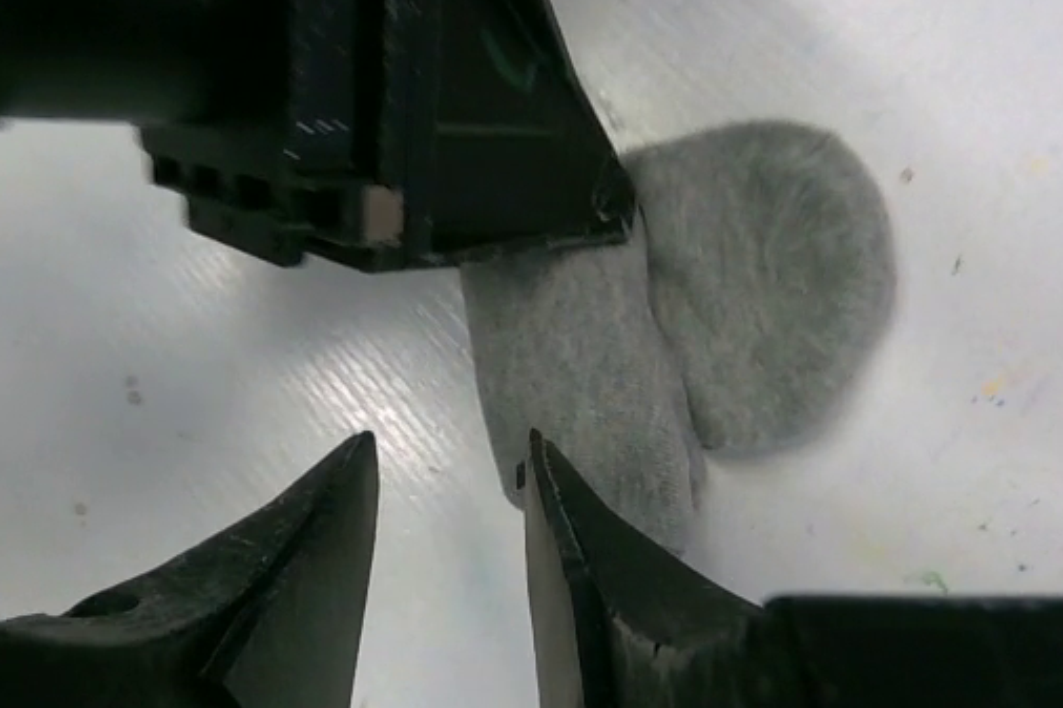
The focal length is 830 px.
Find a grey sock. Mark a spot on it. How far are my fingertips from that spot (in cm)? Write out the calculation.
Where the fingertips would meet: pixel (447, 459), depth ≈ 14.9 cm
Grey sock: pixel (746, 293), depth ≈ 20.9 cm
Forward = object depth - fingertip depth = 20.9 - 14.9 = 6.0 cm
Right of the fingertips ≈ 7.3 cm
Down from the fingertips ≈ -3.5 cm
Total distance = √(forward² + right² + down²) = √(6.0² + 7.3² + (-3.5)²) = 10.1 cm
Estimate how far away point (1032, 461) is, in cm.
20.1
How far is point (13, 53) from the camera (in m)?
0.107
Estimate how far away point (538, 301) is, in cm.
19.0
